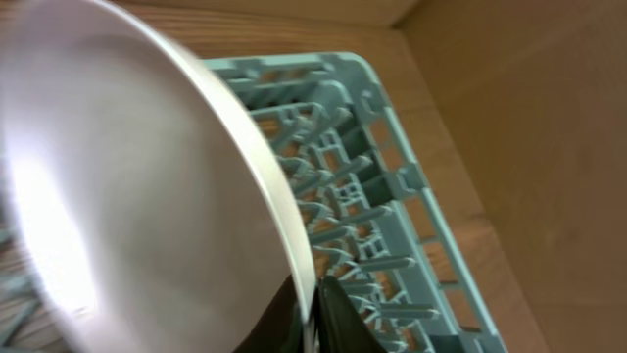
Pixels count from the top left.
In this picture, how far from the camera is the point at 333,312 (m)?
0.068 metres
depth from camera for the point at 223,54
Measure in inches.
15.0 inches
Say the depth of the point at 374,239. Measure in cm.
38.2 centimetres
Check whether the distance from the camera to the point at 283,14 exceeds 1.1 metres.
no
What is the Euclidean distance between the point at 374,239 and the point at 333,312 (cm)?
32.6 centimetres
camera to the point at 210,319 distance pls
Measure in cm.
13.6 centimetres
